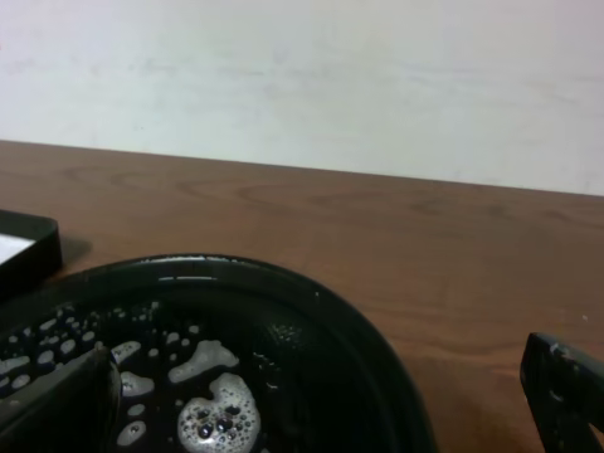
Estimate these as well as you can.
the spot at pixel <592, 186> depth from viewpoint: 55.8cm.
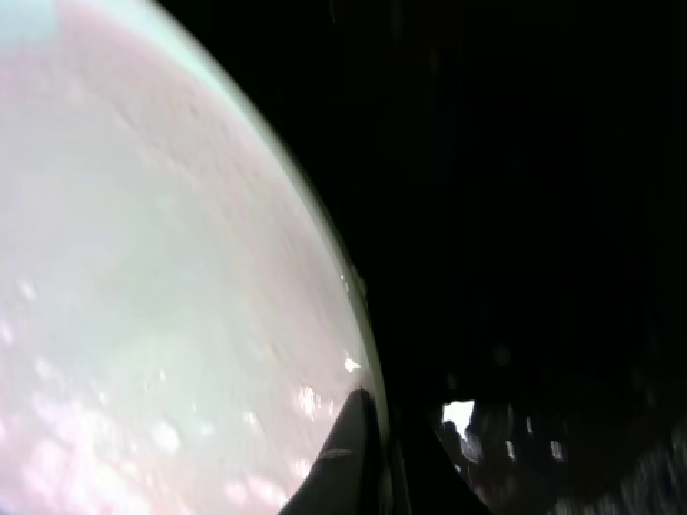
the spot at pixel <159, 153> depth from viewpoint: 10.0cm.
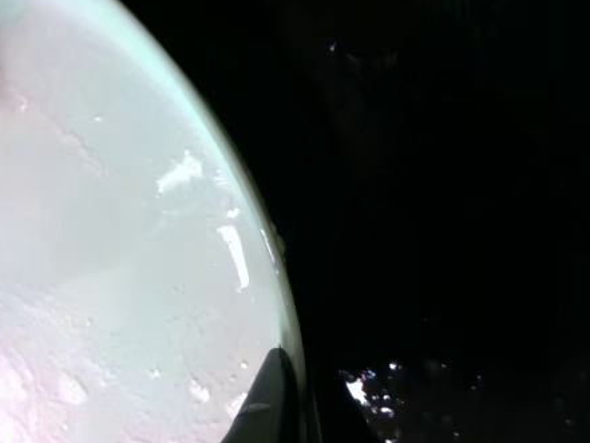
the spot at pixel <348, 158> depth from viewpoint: 8.7cm.
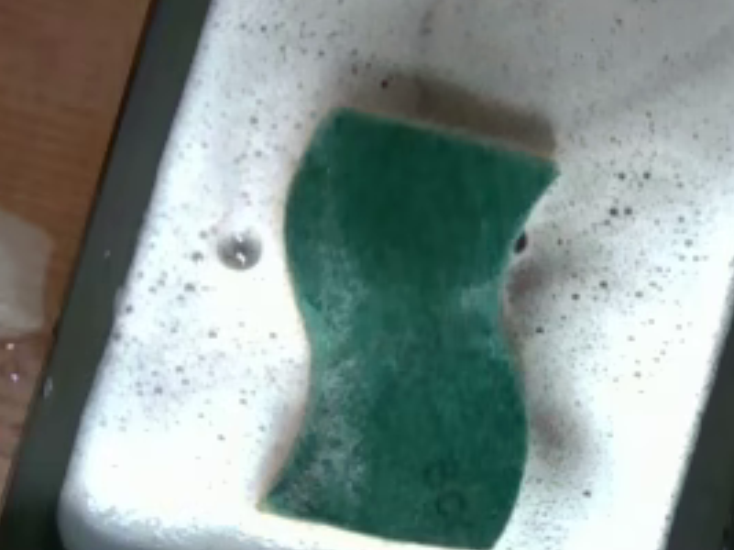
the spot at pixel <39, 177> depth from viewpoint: 28.2cm.
